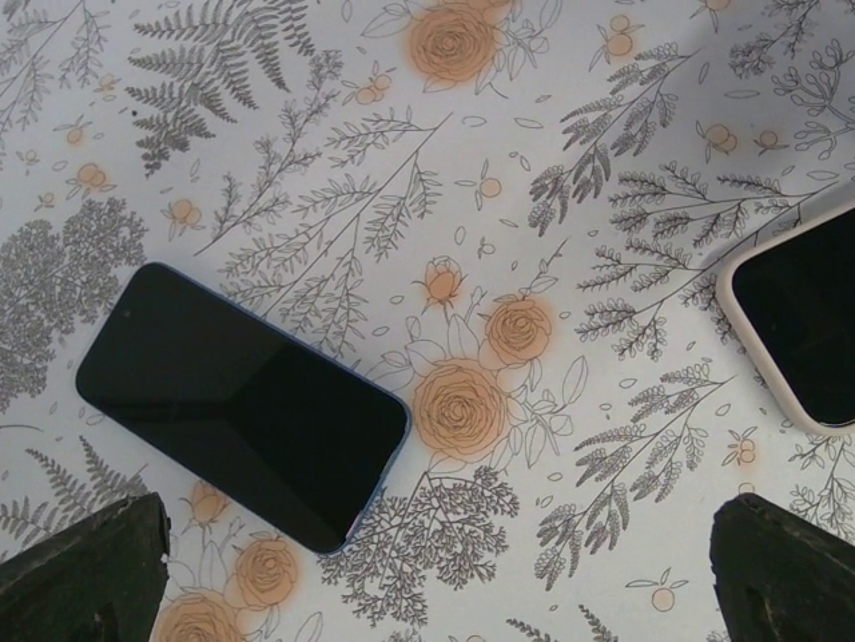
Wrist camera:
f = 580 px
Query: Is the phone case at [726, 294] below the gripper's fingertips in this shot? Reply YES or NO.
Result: NO.
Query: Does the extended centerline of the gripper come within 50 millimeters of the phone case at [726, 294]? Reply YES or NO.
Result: NO.
